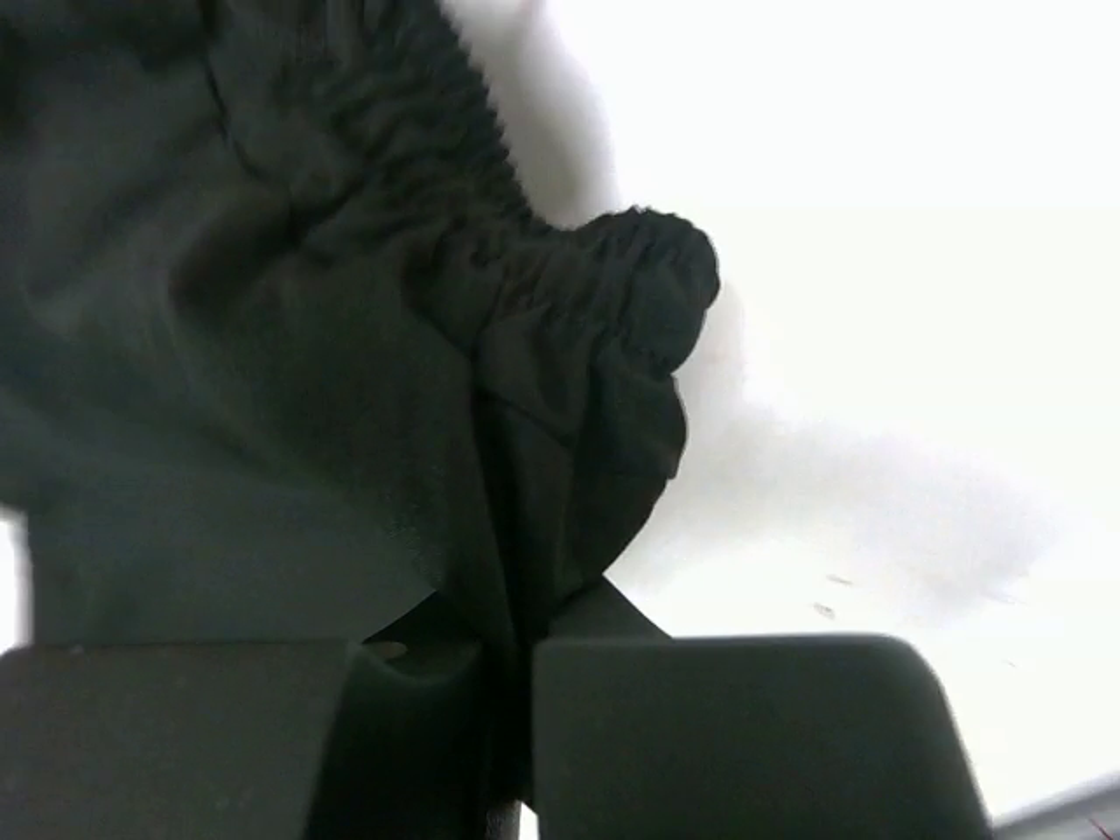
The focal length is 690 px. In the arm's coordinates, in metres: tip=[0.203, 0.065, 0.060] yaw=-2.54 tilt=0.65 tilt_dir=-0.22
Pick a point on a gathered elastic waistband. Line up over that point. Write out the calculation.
Gathered elastic waistband: pixel (595, 298)
Where the gripper would land: (627, 430)
Gap right in the image ≈ 0.008 m (as if seen from straight overhead; perspective puts the point's pixel left of the landing spot)
Gap up in the image ≈ 0.045 m
Image right, in the arm's axes = (cos(yaw), sin(yaw)) = (cos(-2.54), sin(-2.54)) = (-0.824, -0.566)
Image up, in the arm's axes = (-sin(yaw), cos(yaw)) = (0.566, -0.824)
Move = gap right × image right + gap up × image up = 0.008 × (-0.824, -0.566) + 0.045 × (0.566, -0.824) = (0.019, -0.042) m
New position = tip + move = (0.203, 0.065) + (0.019, -0.042) = (0.222, 0.023) m
Distance to move = √(0.019² + (-0.042)²) = 0.046 m
Already lined up (within 0.02 m)? 0.046 ≥ 0.02, so no
